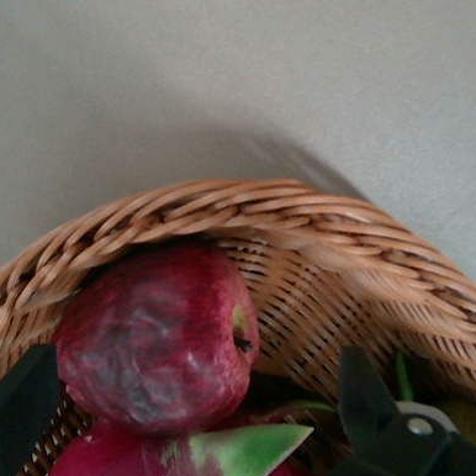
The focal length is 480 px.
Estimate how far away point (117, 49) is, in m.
0.214
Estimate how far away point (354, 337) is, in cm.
23.7
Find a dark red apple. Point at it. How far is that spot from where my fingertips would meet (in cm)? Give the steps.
Where the fingertips would meet: at (198, 373), depth: about 16.4 cm
Dark red apple: at (157, 342), depth: about 16.3 cm
Ahead = object depth - fingertip depth = 16.3 - 16.4 = -0.1 cm
Right of the fingertips: about -1.4 cm
Down from the fingertips: about -1.1 cm
Straight-line distance = sqrt(ahead^2 + right^2 + down^2) = sqrt((-0.1)^2 + (-1.4)^2 + (-1.1)^2) = 1.8 cm
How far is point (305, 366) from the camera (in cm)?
24.5
